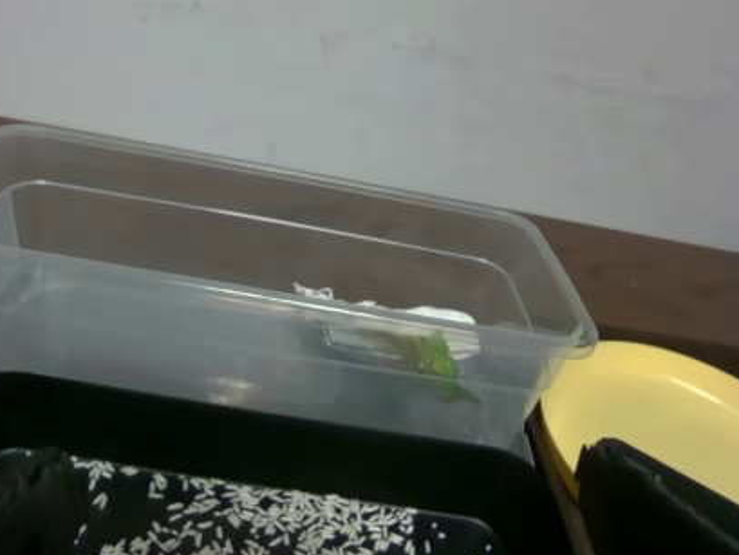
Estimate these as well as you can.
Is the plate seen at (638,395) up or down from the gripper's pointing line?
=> down
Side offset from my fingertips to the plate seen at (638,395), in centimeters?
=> 20.6 cm right
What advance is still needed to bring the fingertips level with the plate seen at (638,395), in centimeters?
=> 23.7 cm
